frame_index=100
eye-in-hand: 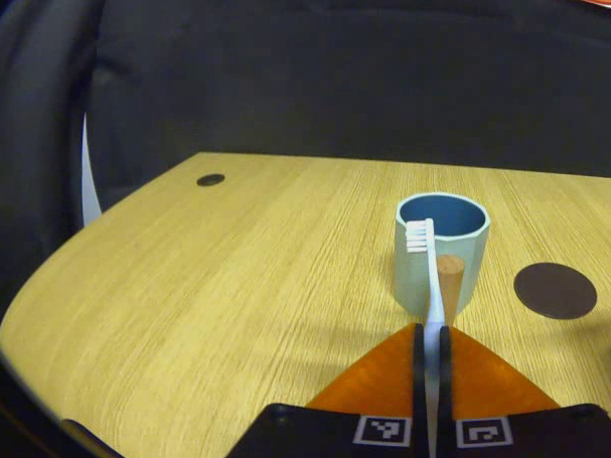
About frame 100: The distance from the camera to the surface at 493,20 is 13 inches.
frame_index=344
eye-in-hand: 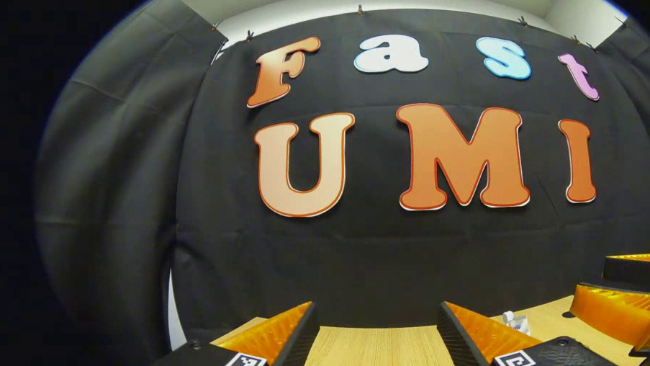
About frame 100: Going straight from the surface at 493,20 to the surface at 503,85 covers 5 inches.
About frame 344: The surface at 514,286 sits 17 inches from the camera.
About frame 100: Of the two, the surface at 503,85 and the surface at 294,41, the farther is the surface at 294,41.
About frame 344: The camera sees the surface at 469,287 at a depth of 18 inches.
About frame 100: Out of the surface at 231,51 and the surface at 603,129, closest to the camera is the surface at 603,129.
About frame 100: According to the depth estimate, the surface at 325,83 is 20 inches from the camera.
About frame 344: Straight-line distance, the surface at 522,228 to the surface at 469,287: 9 inches.
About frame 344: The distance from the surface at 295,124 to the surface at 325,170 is 8 inches.
